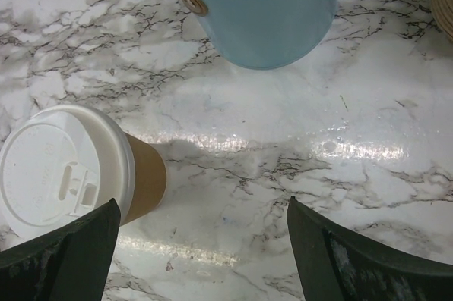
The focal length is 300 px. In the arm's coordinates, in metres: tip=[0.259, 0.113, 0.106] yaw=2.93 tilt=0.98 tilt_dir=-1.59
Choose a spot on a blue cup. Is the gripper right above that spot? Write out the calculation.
Blue cup: pixel (265, 18)
Where the gripper would land: (239, 203)
Offset right in the picture ≈ 0.032 m
Offset up in the picture ≈ 0.107 m
Picture right, in the arm's axes = (cos(yaw), sin(yaw)) = (cos(2.93), sin(2.93)) = (-0.978, 0.210)
Picture up, in the arm's axes = (-sin(yaw), cos(yaw)) = (-0.210, -0.978)
Move = offset right × picture right + offset up × picture up = 0.032 × (-0.978, 0.210) + 0.107 × (-0.210, -0.978) = (-0.054, -0.098) m
Goal = tip + move = (0.259, 0.113) + (-0.054, -0.098) = (0.205, 0.015) m
Length of the move = √((-0.054)² + (-0.098)²) = 0.112 m
Lined up (within 0.02 m)? 0.112 ≥ 0.02, so no
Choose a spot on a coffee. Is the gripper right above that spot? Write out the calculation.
Coffee: pixel (64, 173)
Where the gripper would land: (239, 203)
Offset right in the picture ≈ -0.078 m
Offset up in the picture ≈ 0.020 m
Picture right, in the arm's axes = (cos(yaw), sin(yaw)) = (cos(2.93), sin(2.93)) = (-0.978, 0.210)
Picture up, in the arm's axes = (-sin(yaw), cos(yaw)) = (-0.210, -0.978)
Move = offset right × picture right + offset up × picture up = -0.078 × (-0.978, 0.210) + 0.020 × (-0.210, -0.978) = (0.072, -0.036) m
Goal = tip + move = (0.259, 0.113) + (0.072, -0.036) = (0.331, 0.077) m
Length of the move = √(0.072² + (-0.036)²) = 0.080 m
Lined up (within 0.02 m)? 0.080 ≥ 0.02, so no
